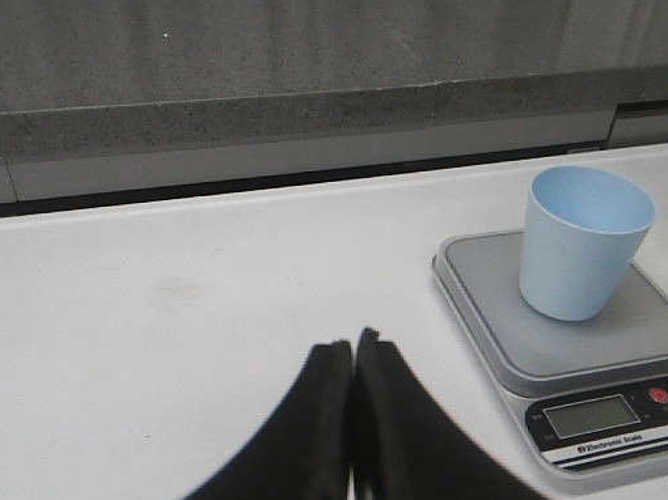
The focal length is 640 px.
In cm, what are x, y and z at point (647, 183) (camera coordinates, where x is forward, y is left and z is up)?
(63.2, -30.9, 6.5)

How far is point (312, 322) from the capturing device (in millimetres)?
463

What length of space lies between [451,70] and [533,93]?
8.3 cm

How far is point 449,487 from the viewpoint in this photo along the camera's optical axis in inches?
2.66

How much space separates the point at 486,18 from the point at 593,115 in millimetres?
162

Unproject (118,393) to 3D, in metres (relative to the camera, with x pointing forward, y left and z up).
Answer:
(0.410, 0.134, -0.089)

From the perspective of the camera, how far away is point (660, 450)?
1.206ft

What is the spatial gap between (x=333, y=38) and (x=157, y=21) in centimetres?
17.8

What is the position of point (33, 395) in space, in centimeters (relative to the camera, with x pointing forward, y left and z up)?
(40.7, 18.4, -9.0)

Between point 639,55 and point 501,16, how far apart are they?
0.509 ft

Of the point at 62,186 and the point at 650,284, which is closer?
the point at 650,284

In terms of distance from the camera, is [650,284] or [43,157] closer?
[650,284]

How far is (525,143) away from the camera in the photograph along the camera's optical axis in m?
0.661

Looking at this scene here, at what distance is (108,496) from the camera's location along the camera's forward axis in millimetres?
356

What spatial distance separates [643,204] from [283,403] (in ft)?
1.192

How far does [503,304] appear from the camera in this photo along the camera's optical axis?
0.434m

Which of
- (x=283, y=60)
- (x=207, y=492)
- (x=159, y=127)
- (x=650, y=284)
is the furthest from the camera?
(x=283, y=60)

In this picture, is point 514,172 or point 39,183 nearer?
point 39,183

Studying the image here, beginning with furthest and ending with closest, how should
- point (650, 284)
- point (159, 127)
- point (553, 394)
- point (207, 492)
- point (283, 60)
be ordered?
point (283, 60), point (159, 127), point (650, 284), point (553, 394), point (207, 492)

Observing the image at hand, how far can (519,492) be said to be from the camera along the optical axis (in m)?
0.066

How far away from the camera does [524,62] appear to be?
618mm

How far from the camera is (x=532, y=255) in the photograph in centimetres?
40.8

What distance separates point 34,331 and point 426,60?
1.324 feet
